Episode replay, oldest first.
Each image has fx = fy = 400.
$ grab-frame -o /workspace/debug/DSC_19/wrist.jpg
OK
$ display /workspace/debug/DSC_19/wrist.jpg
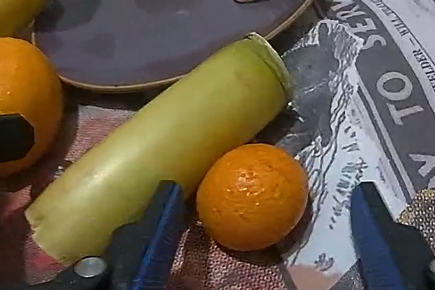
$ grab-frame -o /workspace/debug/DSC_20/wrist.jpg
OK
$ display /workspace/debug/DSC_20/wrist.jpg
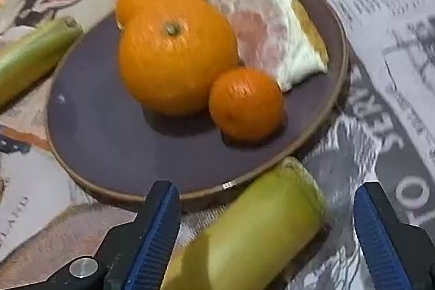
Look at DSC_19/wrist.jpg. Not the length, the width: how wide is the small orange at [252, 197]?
Approximately 3.3 cm.
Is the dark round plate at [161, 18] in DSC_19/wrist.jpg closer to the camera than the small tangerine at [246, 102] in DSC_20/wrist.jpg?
No.
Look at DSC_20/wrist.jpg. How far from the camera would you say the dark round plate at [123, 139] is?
Approximately 21.9 cm.
